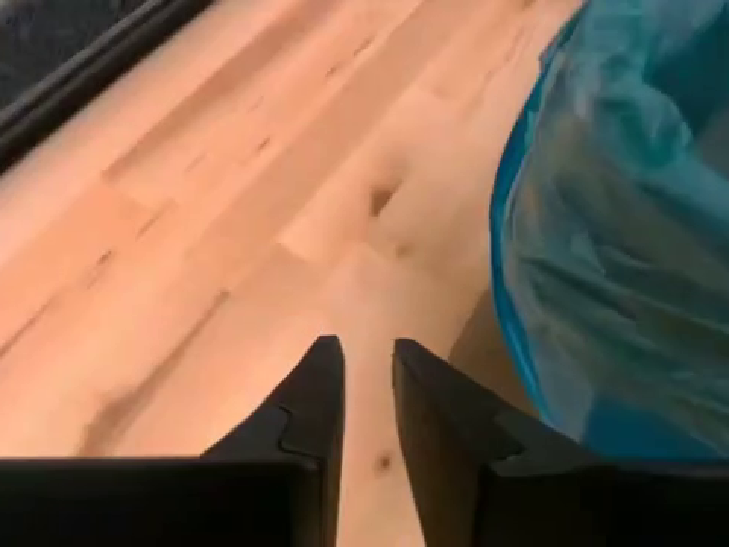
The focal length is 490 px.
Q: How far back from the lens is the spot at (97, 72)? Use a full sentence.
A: From where the picture was taken, the spot at (97, 72) is about 35.6 centimetres away.
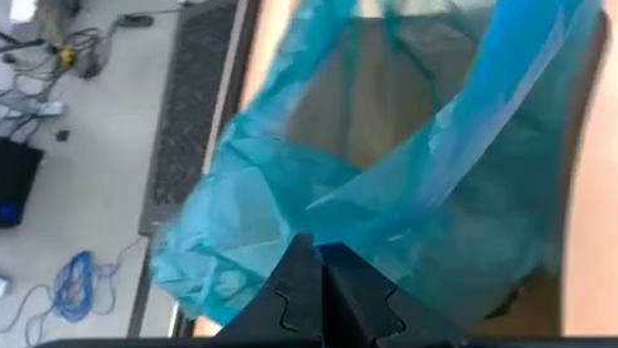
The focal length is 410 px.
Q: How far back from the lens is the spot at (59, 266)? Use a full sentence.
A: From where the picture was taken, the spot at (59, 266) is about 189.4 centimetres away.
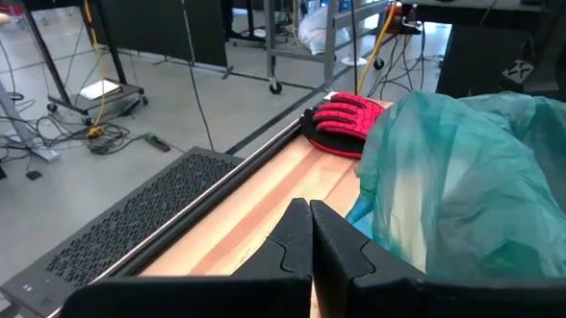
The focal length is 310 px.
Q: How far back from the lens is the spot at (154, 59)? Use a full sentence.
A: From where the picture was taken, the spot at (154, 59) is about 387.0 centimetres away.
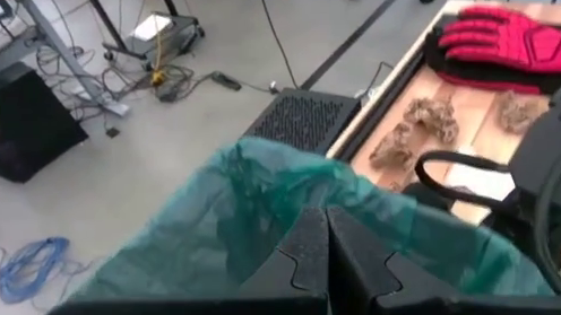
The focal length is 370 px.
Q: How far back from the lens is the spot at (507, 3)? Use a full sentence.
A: From where the picture was taken, the spot at (507, 3) is about 74.3 centimetres away.
